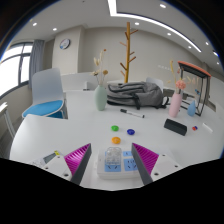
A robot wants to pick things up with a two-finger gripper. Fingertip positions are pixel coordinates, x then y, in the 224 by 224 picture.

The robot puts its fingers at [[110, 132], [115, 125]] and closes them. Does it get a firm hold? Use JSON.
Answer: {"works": true}

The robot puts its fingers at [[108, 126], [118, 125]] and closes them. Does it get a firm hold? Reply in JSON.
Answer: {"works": false, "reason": "slips"}

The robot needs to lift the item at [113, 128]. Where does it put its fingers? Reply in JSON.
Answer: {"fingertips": [[108, 128], [121, 129]]}

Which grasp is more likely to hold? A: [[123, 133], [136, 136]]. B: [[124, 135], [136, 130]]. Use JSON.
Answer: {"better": "B", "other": "slips"}

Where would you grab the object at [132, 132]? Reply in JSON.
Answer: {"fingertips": [[124, 131], [137, 134]]}

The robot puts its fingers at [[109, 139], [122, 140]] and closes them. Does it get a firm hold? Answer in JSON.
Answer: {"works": true}

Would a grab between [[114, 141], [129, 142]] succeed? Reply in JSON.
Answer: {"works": false, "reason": "finger_hits_object"}

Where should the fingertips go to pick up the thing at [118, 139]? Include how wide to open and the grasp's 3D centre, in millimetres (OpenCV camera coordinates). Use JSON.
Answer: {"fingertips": [[108, 139], [123, 141]], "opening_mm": 49, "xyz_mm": [13, 100, 290]}

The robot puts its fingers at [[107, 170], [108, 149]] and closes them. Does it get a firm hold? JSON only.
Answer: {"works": true}

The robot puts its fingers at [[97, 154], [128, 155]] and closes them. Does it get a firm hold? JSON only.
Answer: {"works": true}

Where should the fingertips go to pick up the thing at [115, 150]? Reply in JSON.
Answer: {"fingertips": [[98, 155], [128, 161]]}

